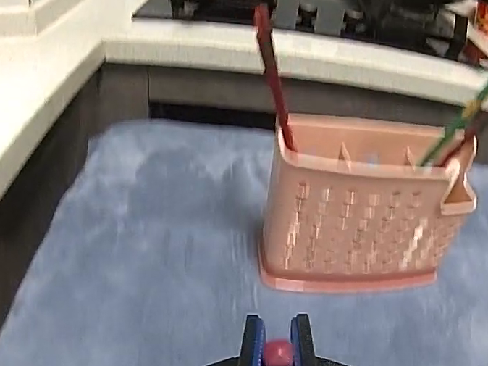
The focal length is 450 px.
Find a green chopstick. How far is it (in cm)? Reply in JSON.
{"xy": [470, 111], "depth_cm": 34.1}
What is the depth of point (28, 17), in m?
0.635
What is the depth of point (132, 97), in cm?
76.5
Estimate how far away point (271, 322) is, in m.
0.387
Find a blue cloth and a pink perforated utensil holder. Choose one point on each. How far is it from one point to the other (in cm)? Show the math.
Blue cloth: pixel (140, 285), depth ≈ 39.6 cm
Pink perforated utensil holder: pixel (354, 216), depth ≈ 36.2 cm
Gap across the image ≈ 20.0 cm
Depth gap = 39.6 − 36.2 = 3.4 cm
Straight-line distance = √(gap across the image² + depth gap²) = √(20.0² + 3.4²) = 20.3 cm
